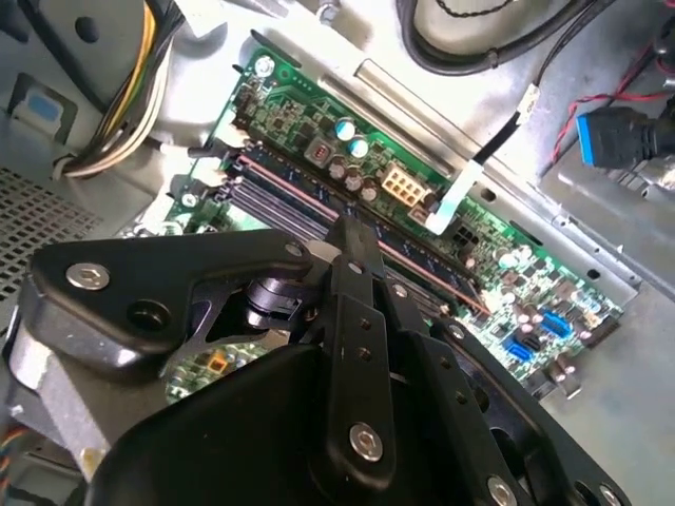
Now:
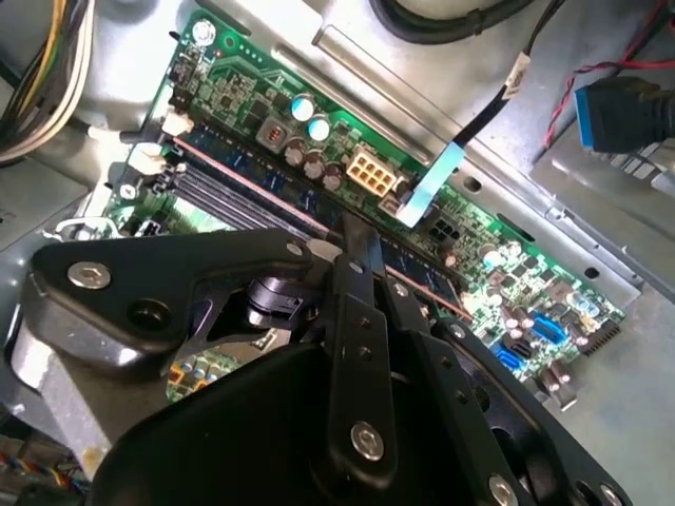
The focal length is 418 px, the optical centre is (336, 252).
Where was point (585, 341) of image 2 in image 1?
[588, 335]
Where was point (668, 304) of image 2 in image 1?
[662, 302]
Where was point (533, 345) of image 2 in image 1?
[541, 339]
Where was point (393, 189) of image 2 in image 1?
[422, 200]
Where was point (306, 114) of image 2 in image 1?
[348, 135]
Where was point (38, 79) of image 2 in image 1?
[122, 105]
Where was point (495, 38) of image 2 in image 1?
[508, 70]
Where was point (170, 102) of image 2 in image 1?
[232, 124]
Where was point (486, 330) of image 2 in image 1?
[499, 326]
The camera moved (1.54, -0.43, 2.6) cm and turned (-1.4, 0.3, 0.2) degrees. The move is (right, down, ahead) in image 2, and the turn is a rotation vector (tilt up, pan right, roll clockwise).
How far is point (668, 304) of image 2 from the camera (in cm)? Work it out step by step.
In image 1: (662, 302)
Lens distortion: small
With the camera's turn undone = (662, 302) rotated by (1.4, -0.3, -0.2) degrees = (658, 290)
Shift in y = 290 − 304 = -14 px
Pixels from centre = 290 − 252 = 38 px
Depth = (focal length × move down − pixels from centre × move ahead) ÷ shift = (418 × (-0.43) − 38 × 2.6) ÷ (-14) = (-179.74 − 98.8) ÷ (-14) = -278.54 ÷ (-14) = 19.9 cm
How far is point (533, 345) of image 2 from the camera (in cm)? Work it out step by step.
In image 1: (541, 339)
Lens distortion: small
With the camera's turn undone = (541, 339) rotated by (1.4, -0.3, -0.2) degrees = (538, 327)
Shift in y = 327 − 345 = -18 px
Pixels from centre = 327 − 252 = 75 px
Depth = (focal length × move down − pixels from centre × move ahead) ÷ shift = (418 × (-0.43) − 75 × 2.6) ÷ (-18) = (-179.74 − 195) ÷ (-18) = -374.74 ÷ (-18) = 20.8 cm
